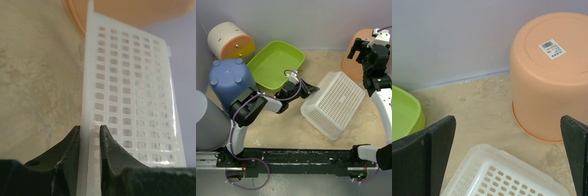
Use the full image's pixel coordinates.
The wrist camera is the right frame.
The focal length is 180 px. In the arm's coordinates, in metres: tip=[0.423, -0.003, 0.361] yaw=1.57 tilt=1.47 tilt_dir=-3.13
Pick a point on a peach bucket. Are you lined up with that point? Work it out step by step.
Peach bucket: pixel (562, 77)
Going straight down, the gripper lands at: (524, 179)
Gap right in the picture ≈ 0.076 m
Gap up in the picture ≈ 0.120 m
Picture right, in the arm's axes = (cos(yaw), sin(yaw)) = (cos(1.57), sin(1.57)) = (0.001, 1.000)
Picture up, in the arm's axes = (-sin(yaw), cos(yaw)) = (-1.000, 0.001)
Move = gap right × picture right + gap up × picture up = 0.076 × (0.001, 1.000) + 0.120 × (-1.000, 0.001) = (-0.120, 0.076) m
New position = tip + move = (0.423, -0.003) + (-0.120, 0.076) = (0.303, 0.073) m
Length of the move = √((-0.120)² + 0.076²) = 0.142 m
Lined up (within 0.02 m)? 0.142 ≥ 0.02, so no
